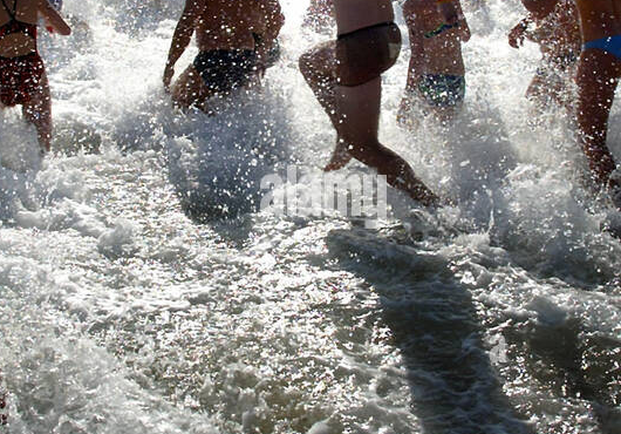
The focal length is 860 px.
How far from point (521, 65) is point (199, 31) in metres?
4.34

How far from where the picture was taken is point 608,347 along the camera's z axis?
3.88 metres

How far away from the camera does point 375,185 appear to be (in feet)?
19.6

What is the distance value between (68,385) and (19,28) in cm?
351

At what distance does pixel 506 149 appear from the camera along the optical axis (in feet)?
20.6

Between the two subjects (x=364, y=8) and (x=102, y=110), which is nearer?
(x=364, y=8)

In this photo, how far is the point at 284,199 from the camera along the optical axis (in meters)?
5.97

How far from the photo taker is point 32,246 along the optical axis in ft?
17.0

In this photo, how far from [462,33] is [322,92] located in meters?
1.29

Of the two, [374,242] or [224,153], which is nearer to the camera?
[374,242]

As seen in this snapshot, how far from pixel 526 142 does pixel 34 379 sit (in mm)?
4091

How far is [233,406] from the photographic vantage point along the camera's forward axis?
3.56 meters

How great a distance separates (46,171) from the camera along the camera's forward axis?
6366mm

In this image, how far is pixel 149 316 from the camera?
14.3 ft

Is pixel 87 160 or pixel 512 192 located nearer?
pixel 512 192

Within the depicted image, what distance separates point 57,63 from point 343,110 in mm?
6146

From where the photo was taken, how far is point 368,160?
5.19 m

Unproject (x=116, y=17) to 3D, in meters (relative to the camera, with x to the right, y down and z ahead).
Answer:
(-3.12, -3.20, 14.01)

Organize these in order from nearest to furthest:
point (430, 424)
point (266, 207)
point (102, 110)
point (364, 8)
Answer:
point (430, 424) < point (364, 8) < point (266, 207) < point (102, 110)

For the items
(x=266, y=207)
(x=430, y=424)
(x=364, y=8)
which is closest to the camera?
(x=430, y=424)

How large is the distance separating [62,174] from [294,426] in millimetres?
3583

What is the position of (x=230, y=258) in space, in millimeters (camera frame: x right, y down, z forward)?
(-473, 248, 5068)

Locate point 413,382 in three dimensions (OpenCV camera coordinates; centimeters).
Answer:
(45, 73, 373)
